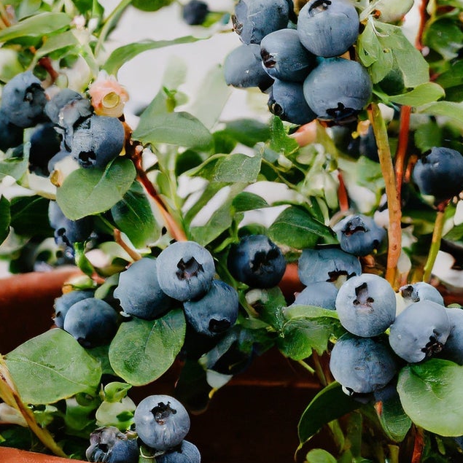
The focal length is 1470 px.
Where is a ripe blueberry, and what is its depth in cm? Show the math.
Location: (337, 90)
Opposite edges: (302, 92), (371, 86)
Size in pixels = √((371 - 302)² + (92 - 86)²) = 69 px
Real size ≈ 1.5 cm
Distance = focal length × real size / size in pixels = 1470 × 1.5 / 69 = 32.0 cm
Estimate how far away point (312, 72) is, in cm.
33.2
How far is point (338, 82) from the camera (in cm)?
32.6
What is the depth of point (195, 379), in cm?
39.1
